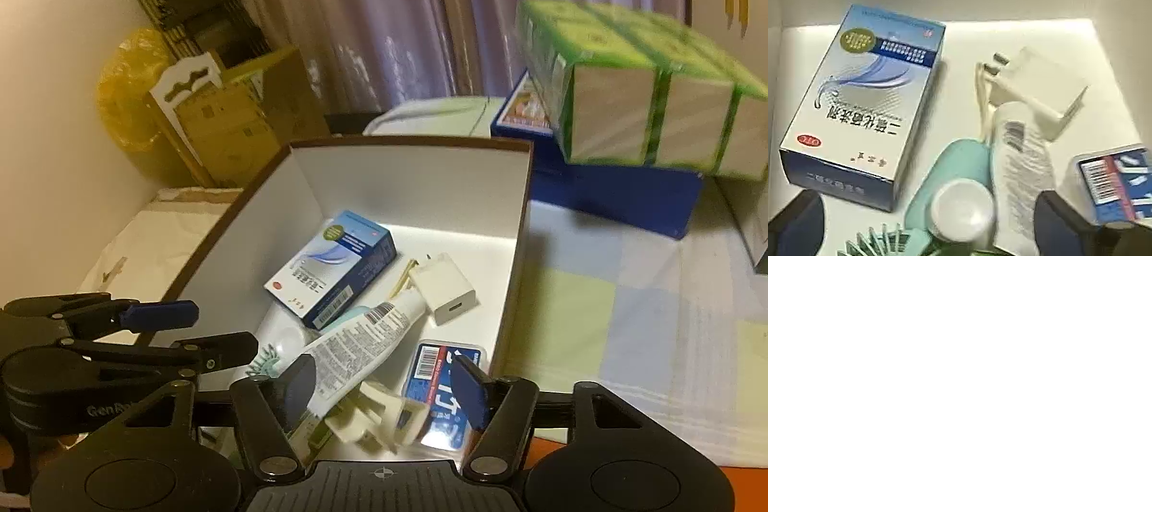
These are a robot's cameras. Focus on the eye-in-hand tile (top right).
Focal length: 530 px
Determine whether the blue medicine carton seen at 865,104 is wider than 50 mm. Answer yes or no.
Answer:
Yes.
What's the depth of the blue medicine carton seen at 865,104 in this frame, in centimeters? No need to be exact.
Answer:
Approximately 29 cm.
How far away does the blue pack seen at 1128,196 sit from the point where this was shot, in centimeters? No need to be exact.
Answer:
I'd say 27 cm.
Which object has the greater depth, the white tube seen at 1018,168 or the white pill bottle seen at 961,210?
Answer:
I think the white tube.
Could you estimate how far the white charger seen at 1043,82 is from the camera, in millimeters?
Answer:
333 mm or so.
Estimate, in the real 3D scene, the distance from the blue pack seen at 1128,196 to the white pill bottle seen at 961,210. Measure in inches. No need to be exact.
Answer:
approx 4 in
